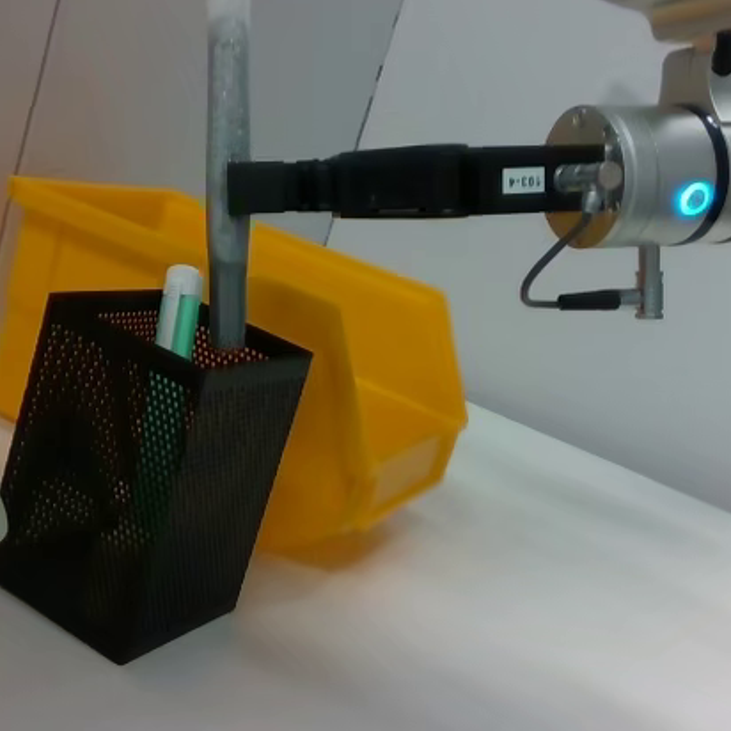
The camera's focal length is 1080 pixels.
Q: Determine whether the holder is wider than 60 millimeters.
A: Yep.
Q: Give me the range from the camera to the holder.
A: That's 361 millimeters.
